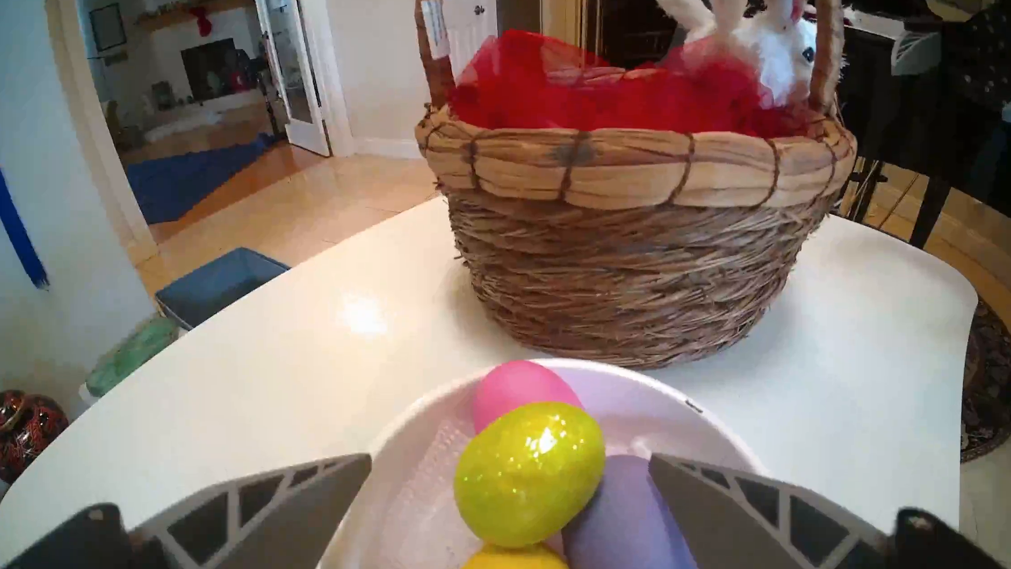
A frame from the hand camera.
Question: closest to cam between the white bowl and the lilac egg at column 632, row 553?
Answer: the lilac egg

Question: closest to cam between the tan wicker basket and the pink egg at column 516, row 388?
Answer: the pink egg

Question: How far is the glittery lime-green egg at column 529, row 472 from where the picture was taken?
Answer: approximately 10.8 centimeters

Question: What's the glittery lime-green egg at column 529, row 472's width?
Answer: approximately 4.4 centimeters

